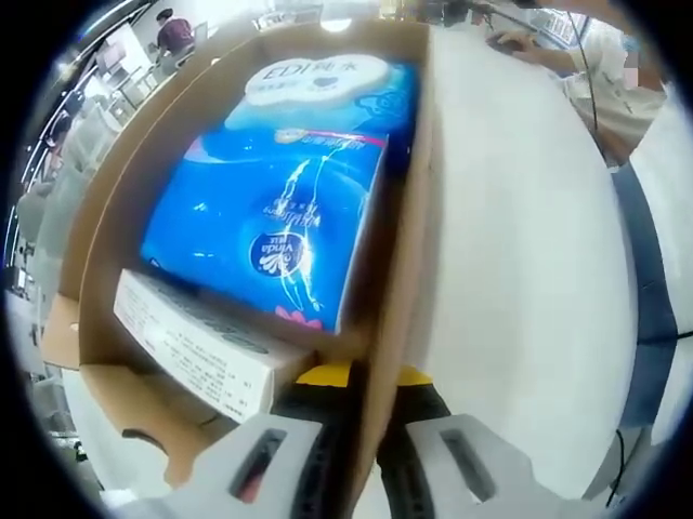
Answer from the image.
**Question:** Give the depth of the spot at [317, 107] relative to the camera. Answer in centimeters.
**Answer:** About 11.1 centimeters.

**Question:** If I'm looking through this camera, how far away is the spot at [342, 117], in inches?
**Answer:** I'd say 4.4 inches.

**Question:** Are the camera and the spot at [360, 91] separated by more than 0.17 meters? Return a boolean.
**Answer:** False

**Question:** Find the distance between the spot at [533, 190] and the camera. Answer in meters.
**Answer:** Estimated at 0.137 meters.

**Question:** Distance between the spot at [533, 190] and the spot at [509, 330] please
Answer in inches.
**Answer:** They're about 4.4 inches apart.

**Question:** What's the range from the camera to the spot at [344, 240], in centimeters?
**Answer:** Maybe 8.2 centimeters.

